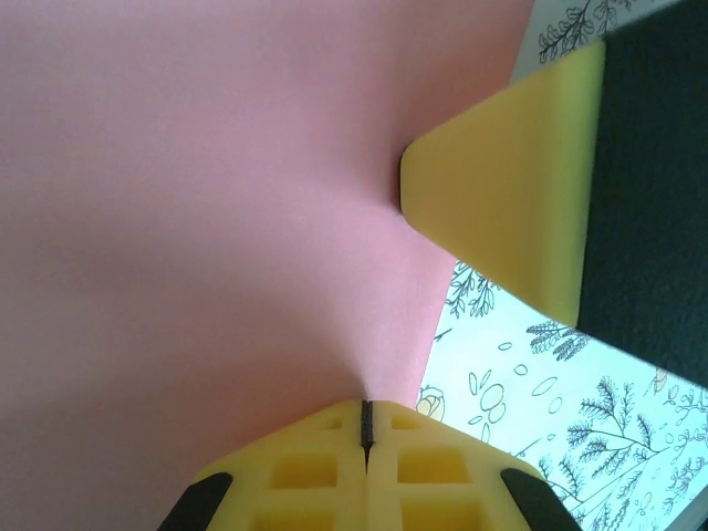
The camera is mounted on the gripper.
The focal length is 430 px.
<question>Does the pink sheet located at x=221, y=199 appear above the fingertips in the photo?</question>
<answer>yes</answer>
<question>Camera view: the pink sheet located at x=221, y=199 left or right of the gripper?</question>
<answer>left</answer>
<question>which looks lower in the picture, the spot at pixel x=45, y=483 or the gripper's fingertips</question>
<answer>the spot at pixel x=45, y=483</answer>
